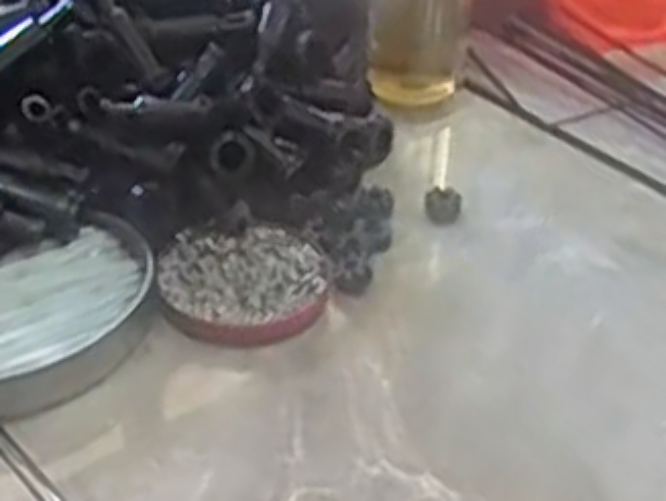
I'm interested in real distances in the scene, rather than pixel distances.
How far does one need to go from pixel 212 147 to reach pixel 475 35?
231 millimetres

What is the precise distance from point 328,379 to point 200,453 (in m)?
0.07

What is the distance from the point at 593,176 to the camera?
657mm

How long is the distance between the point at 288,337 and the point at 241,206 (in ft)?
0.30

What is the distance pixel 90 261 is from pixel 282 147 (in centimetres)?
12.8

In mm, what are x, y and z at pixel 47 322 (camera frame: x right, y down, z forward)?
(-124, 31, 513)

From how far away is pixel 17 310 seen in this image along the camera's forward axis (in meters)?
0.52

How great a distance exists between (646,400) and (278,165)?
222 mm

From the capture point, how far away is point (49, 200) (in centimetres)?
55.9

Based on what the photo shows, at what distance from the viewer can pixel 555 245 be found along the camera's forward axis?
0.60 m

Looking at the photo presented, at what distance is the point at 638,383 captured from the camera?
0.53 m

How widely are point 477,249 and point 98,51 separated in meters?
0.21

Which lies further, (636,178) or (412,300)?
(636,178)

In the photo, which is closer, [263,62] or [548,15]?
[263,62]

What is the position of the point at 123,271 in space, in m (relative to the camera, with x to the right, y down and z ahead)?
(-0.097, 0.010, 0.547)

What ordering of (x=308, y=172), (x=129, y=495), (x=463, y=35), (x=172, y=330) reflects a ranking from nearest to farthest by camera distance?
(x=129, y=495) < (x=172, y=330) < (x=308, y=172) < (x=463, y=35)

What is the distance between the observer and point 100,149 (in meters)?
0.58

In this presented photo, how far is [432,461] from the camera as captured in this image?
486 millimetres

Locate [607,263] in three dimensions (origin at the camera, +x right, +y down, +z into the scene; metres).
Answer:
(0.136, 0.007, 0.597)

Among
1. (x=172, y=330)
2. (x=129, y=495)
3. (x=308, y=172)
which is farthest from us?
(x=308, y=172)

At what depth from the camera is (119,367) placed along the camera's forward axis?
1.711ft

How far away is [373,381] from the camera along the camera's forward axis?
0.52 meters

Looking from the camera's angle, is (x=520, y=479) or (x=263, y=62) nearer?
(x=520, y=479)
